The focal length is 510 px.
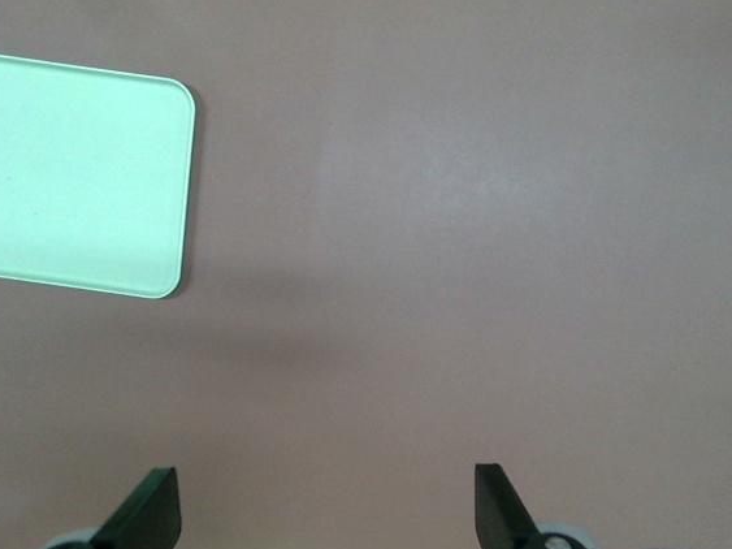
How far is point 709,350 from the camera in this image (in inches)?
25.00

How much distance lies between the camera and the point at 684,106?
1.974 ft

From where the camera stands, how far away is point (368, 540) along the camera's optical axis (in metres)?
0.67

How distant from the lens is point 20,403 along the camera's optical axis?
0.65m

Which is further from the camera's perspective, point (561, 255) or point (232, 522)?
point (232, 522)

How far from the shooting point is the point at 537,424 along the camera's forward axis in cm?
64.8

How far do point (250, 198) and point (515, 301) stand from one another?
0.35 metres

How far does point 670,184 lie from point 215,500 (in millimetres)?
708

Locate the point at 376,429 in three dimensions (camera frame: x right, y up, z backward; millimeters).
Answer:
(13, -203, -651)

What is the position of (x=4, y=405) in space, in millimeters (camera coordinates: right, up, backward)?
(-481, -174, -653)

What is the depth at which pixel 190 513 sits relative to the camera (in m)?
0.67

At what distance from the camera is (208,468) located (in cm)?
66.0

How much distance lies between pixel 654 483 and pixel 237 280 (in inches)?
23.91

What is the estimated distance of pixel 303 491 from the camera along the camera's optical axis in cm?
66.2

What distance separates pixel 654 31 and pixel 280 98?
0.45m

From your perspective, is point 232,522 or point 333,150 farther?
point 232,522

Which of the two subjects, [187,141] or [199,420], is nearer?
[187,141]

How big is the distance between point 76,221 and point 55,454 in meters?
0.32

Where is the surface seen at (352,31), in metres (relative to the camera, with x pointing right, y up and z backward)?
(-0.016, 0.284, -0.596)

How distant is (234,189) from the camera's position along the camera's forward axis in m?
0.62

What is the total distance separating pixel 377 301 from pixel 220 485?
1.077 feet
